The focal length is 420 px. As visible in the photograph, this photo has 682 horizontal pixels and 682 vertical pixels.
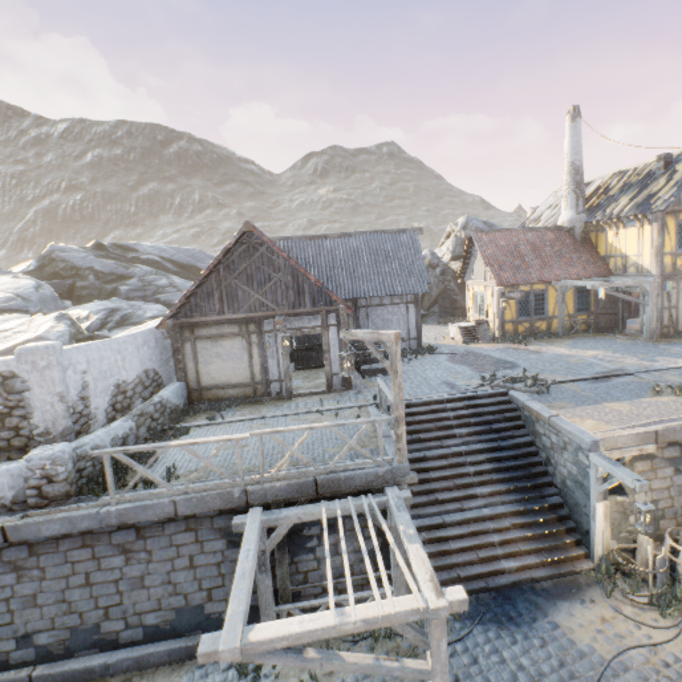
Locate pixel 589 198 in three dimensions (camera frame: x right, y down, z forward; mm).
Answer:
(14799, -8478, 23803)

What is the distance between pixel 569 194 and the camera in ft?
73.5

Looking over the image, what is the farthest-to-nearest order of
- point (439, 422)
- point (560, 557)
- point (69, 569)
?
1. point (439, 422)
2. point (560, 557)
3. point (69, 569)

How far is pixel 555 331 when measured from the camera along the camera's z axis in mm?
21689

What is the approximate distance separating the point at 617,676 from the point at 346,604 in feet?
17.0

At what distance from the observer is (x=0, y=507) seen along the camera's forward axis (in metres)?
9.18

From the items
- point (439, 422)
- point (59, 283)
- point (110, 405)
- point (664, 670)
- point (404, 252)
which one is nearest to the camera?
point (664, 670)

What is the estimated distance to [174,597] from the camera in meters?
9.34

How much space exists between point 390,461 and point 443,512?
301 cm

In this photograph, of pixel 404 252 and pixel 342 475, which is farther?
pixel 404 252

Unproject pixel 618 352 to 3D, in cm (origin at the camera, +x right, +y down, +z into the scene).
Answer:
(1189, 47, 1729)

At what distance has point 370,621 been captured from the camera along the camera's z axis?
595cm

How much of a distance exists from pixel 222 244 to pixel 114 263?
50.6 meters

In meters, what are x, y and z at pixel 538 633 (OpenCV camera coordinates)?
(4.09, 6.02, 8.73)

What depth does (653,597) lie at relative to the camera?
9.06 metres

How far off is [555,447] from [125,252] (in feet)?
103

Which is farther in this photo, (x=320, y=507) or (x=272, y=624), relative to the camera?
(x=320, y=507)

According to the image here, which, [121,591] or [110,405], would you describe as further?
[110,405]

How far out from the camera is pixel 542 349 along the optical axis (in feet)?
62.2

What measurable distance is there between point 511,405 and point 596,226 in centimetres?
1460

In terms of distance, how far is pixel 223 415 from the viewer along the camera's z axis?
13996mm

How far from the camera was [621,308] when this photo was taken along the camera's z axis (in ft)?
68.2

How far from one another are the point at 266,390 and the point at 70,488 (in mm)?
6625
